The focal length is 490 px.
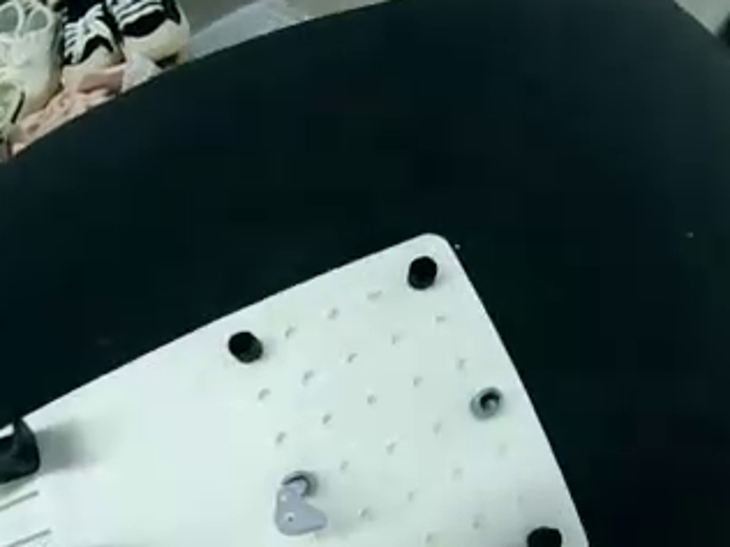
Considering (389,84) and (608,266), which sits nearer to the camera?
(608,266)

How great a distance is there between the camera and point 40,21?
0.65m

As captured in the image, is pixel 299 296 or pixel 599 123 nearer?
pixel 299 296

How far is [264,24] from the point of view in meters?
1.42

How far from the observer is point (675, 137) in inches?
10.62

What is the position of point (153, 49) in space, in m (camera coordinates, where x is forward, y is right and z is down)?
(0.620, -0.289, -0.349)

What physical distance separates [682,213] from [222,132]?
26.6cm

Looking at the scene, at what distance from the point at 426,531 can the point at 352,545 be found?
0.03m

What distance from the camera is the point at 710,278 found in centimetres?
22.5

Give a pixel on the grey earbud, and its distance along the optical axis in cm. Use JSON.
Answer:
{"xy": [296, 504], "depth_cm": 14.5}

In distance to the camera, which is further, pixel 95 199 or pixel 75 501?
pixel 95 199

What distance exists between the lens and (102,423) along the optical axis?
187 mm

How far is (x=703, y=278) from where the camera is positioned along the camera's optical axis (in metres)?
0.23

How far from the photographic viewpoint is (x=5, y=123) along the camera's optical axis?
53.7cm

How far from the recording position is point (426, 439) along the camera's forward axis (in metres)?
0.18

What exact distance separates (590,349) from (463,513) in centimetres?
9.6

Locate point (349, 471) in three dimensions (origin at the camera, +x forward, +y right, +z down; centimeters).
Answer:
(17.8, -0.5, 7.7)

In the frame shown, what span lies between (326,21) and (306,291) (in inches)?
8.34
